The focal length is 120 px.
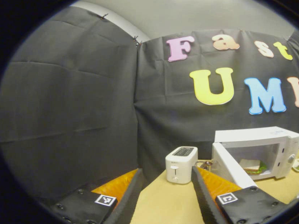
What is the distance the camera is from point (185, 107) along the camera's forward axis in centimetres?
84.6

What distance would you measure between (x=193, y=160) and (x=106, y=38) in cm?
129.9

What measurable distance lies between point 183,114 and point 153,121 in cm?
26.5

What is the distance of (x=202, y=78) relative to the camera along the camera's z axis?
0.819 meters

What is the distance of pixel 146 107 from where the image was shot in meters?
0.986

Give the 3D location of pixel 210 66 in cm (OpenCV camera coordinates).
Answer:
(49.6, -44.9, 81.0)

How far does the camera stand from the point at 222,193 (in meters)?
0.058

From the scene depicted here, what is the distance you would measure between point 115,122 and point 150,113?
0.298 m

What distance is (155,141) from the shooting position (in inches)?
37.33

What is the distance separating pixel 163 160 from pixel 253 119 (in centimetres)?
83.3

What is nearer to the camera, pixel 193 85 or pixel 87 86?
pixel 87 86

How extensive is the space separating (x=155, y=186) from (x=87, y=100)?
2.330 ft

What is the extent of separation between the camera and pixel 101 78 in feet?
2.564

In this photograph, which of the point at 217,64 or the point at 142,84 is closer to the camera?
the point at 217,64

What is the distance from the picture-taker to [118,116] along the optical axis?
2.840 ft

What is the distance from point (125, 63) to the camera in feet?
3.337

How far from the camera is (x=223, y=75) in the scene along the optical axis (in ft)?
2.417

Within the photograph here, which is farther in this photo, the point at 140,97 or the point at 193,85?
the point at 140,97

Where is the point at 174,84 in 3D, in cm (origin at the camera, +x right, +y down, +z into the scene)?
(20.7, -26.4, 93.0)

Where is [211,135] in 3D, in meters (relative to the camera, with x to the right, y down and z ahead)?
(0.455, 0.190, 0.736)

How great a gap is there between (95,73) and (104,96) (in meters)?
0.207
